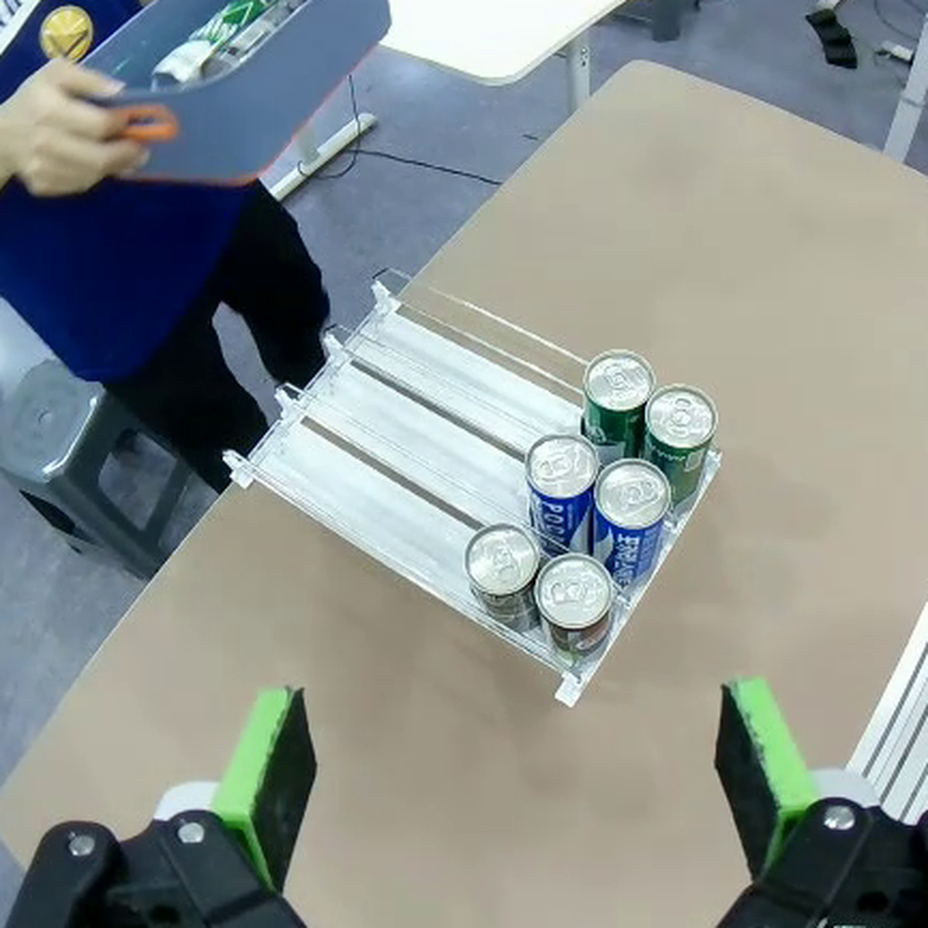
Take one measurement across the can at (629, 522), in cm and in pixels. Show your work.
Actual size ≈ 4.4 cm
Edges: (596, 522), (663, 522)
Size in pixels = 663 - 596 = 67 px
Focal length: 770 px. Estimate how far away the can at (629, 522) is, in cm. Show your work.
Distance = focal length * actual size / size in pixels = 770 * 4.4 / 67 = 50.6 cm
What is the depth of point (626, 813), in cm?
54.9
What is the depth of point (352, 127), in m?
2.182
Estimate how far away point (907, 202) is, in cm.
79.9
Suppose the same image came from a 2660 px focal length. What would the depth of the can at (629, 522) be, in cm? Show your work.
Distance = focal length * actual size / size in pixels = 2660 * 4.4 / 67 = 174.7 cm
